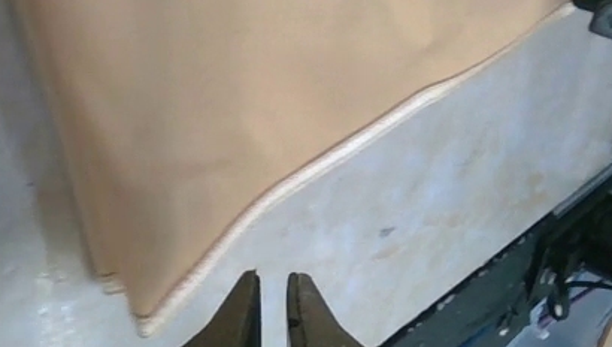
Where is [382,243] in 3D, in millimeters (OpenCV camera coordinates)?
(33, 31, 285)

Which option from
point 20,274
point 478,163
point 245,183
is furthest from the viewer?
point 478,163

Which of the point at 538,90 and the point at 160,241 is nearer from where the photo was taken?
the point at 160,241

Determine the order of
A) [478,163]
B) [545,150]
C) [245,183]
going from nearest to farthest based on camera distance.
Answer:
[245,183] → [478,163] → [545,150]

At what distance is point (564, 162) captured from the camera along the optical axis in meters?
0.441

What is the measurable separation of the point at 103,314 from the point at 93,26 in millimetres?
82

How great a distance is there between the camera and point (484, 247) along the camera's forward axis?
392mm

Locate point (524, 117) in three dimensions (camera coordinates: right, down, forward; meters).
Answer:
(0.115, -0.029, 0.350)

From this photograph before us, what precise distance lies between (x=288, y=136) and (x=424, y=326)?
0.211 meters

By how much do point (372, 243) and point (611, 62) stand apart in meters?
0.242

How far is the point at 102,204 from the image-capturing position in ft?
0.490

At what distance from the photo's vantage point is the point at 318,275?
0.254m

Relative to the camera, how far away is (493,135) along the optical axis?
12.97 inches

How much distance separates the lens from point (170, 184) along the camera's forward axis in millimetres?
160

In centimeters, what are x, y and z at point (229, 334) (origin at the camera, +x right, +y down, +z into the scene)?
(-1.3, 2.6, 10.3)

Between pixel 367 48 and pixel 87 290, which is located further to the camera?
pixel 367 48

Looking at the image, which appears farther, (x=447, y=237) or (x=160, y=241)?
(x=447, y=237)

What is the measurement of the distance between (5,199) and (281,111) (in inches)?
3.23

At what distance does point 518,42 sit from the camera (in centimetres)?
29.3

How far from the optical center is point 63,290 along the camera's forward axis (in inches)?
6.28

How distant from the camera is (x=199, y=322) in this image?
208mm

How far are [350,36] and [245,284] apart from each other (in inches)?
3.90

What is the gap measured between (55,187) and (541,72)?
0.272 m
